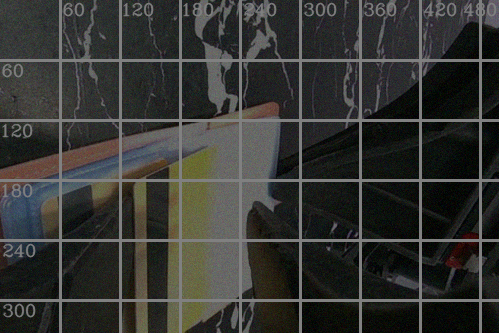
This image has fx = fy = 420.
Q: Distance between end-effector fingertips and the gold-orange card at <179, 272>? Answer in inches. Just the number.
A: 1.6
